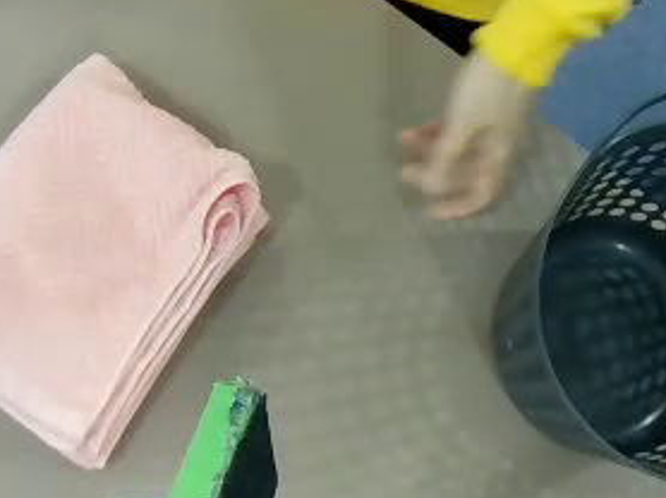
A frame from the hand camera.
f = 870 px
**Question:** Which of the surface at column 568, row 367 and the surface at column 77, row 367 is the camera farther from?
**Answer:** I think the surface at column 568, row 367.

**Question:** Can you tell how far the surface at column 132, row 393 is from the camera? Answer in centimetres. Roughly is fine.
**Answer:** Roughly 63 cm from the viewpoint.

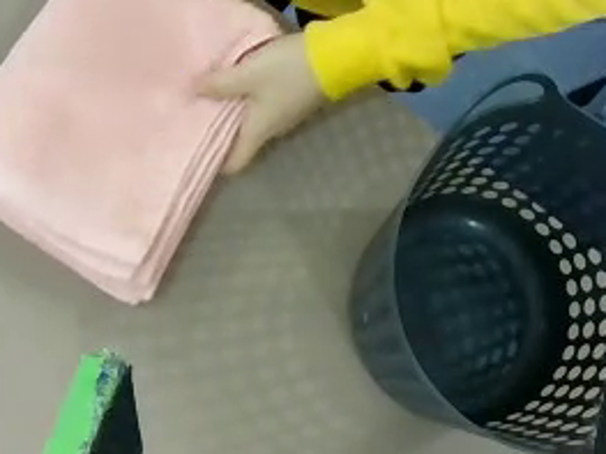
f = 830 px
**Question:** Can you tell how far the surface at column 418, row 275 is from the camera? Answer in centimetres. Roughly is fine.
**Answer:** Roughly 74 cm from the viewpoint.

